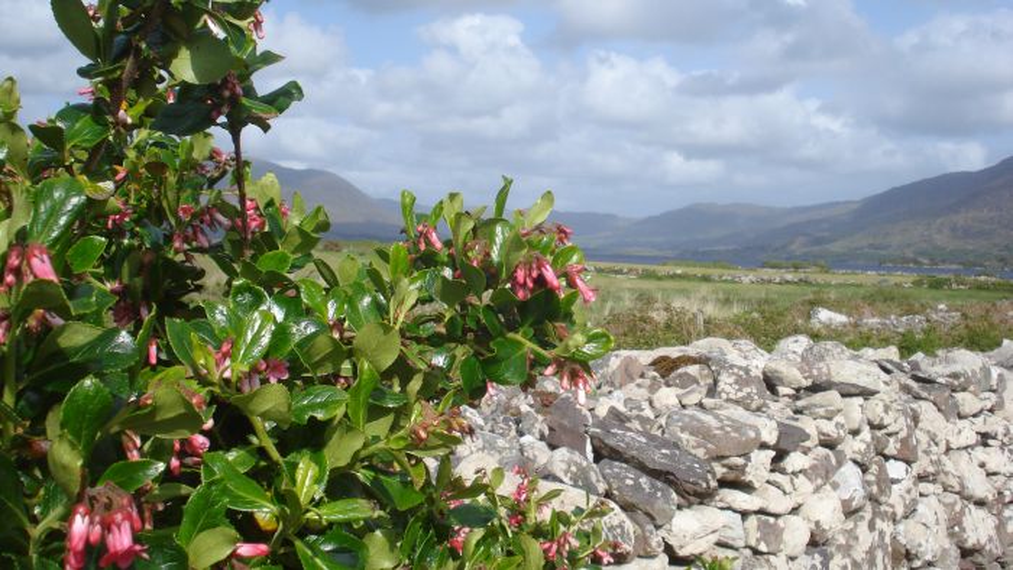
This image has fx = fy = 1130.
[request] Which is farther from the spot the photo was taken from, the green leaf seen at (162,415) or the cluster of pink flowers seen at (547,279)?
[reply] I'd go with the cluster of pink flowers.
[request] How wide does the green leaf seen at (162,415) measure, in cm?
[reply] Around 2.7 centimetres, I'd say.
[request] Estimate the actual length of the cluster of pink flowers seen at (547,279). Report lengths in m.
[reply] My estimate is 0.058 metres.
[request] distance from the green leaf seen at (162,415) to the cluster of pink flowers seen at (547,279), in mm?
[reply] About 289 millimetres apart.
